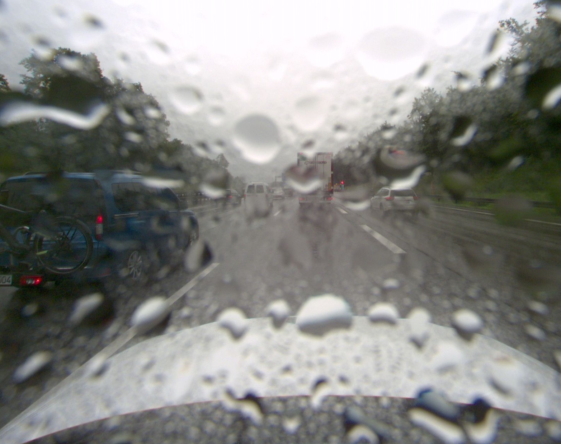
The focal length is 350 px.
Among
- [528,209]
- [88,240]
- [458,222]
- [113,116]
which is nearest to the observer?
[88,240]

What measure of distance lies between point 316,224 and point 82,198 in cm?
2122

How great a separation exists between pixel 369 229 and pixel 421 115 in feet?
144

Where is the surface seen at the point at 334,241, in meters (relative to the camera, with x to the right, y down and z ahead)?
(4.01, 1.29, 24.96)

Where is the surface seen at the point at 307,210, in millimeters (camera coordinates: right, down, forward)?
(2057, -860, 25007)

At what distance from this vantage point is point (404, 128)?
49757 mm

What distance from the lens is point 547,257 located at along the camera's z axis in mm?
6836

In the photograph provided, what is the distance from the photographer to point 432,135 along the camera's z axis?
4394 cm

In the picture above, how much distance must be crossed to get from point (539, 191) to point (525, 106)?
8305 mm

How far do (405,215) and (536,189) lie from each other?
12220mm

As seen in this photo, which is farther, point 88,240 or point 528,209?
point 528,209

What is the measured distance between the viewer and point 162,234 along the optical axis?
6.68 m

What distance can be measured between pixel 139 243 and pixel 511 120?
34.3 m

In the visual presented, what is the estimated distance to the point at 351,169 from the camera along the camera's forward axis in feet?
79.5

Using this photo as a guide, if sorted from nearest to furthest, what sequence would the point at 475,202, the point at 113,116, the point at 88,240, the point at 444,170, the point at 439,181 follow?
the point at 88,240 < the point at 475,202 < the point at 439,181 < the point at 444,170 < the point at 113,116

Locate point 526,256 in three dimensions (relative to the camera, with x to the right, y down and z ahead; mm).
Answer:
(5083, 698, 6856)

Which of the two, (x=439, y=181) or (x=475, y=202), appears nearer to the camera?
(x=475, y=202)

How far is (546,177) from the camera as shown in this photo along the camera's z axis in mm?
22981

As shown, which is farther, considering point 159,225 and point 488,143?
point 488,143

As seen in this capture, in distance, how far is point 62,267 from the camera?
434 centimetres

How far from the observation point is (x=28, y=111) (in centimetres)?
7451

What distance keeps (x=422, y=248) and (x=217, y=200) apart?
24.0m

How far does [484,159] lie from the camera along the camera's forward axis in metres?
42.0
